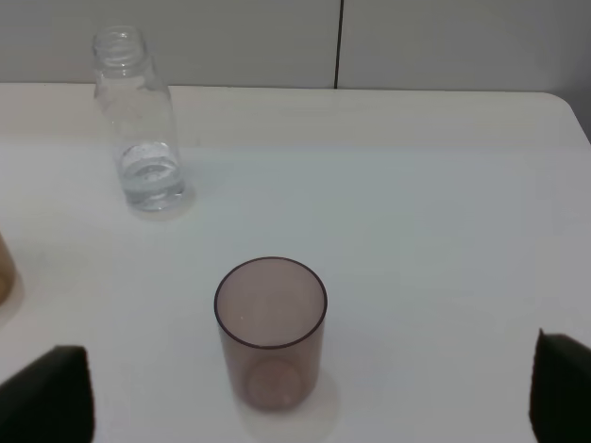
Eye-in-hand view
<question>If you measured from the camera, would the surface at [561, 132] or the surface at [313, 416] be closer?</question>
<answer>the surface at [313, 416]</answer>
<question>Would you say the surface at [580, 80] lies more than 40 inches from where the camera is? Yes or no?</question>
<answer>no</answer>
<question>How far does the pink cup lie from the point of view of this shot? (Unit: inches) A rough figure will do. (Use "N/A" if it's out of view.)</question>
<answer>about 16 inches</answer>
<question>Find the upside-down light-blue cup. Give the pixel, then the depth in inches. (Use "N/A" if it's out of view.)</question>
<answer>N/A</answer>
